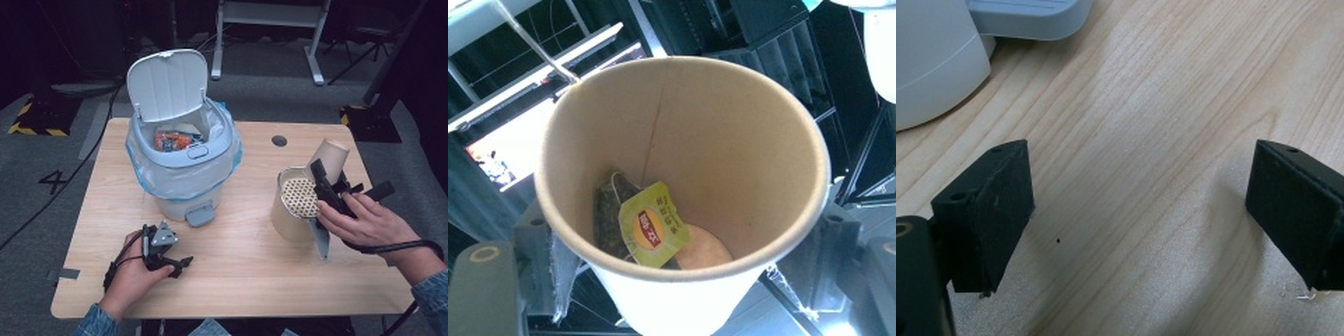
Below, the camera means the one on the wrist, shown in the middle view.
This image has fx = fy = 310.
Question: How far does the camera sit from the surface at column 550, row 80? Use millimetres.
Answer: The depth is 1792 millimetres.

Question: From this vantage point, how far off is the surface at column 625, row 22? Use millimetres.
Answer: The surface at column 625, row 22 sits about 1879 millimetres away.

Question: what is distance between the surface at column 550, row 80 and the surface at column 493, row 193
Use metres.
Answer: Roughly 0.93 metres in a straight line.

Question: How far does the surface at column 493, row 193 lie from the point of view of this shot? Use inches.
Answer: Estimated at 81 inches.

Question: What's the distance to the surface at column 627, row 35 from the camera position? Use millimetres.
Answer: It's 1901 millimetres away.

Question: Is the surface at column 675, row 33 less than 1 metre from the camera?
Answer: no

